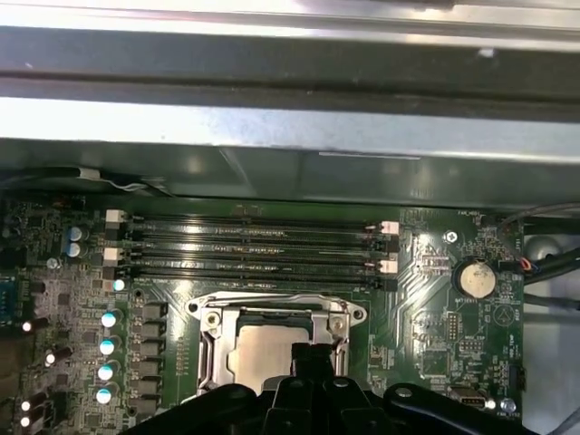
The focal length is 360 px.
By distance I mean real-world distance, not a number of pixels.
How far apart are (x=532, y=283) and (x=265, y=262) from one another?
0.544ft

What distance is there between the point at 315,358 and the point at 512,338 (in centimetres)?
13.5

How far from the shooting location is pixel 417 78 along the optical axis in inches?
2.30

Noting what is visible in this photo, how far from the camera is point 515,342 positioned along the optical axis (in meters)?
0.205

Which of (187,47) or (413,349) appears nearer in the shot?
(187,47)

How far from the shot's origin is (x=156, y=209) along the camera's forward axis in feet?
0.676

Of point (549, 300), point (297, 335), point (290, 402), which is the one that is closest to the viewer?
point (290, 402)

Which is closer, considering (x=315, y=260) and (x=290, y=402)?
(x=290, y=402)

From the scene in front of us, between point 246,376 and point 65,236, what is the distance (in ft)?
0.430

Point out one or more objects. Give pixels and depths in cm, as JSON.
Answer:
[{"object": "coin battery", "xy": [474, 280], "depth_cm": 20.0}, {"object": "cpu cover", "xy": [273, 312], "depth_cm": 20.1}]

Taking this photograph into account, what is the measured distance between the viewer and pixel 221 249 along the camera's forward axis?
0.205 metres

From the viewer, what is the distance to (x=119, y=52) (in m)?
0.059

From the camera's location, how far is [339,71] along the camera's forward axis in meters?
0.058

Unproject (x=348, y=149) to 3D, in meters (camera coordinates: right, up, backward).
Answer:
(0.010, 0.012, -0.059)

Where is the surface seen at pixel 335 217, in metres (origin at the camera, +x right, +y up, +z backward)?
(0.027, 0.002, -0.206)

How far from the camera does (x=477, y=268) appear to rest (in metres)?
0.201

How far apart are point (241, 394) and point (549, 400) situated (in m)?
0.210

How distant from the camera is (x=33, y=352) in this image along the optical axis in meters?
0.202
